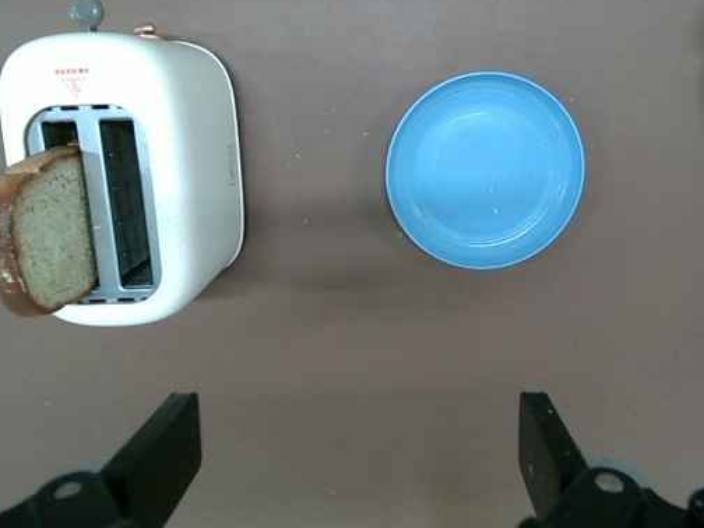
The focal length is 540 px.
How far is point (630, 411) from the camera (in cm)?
62.2
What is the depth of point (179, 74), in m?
0.411
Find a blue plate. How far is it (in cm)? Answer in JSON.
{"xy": [485, 154], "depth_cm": 55.2}
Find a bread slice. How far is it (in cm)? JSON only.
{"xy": [35, 213], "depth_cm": 35.0}
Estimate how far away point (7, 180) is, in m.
0.335
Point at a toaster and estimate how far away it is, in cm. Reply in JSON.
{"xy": [144, 101], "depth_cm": 38.5}
